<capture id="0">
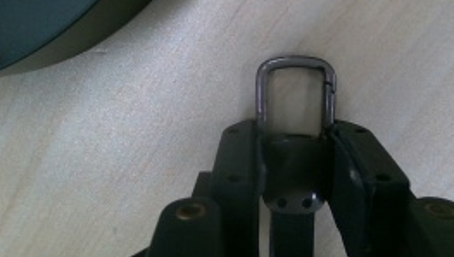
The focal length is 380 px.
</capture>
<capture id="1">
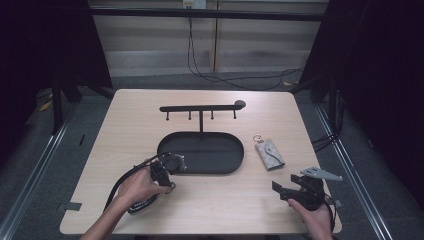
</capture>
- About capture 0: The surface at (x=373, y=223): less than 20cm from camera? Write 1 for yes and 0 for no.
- 1
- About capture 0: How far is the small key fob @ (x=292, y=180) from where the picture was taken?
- 8.6cm.
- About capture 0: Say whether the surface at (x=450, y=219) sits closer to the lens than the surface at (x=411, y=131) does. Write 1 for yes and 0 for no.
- 1
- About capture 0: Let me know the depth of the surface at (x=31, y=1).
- 10.2cm.
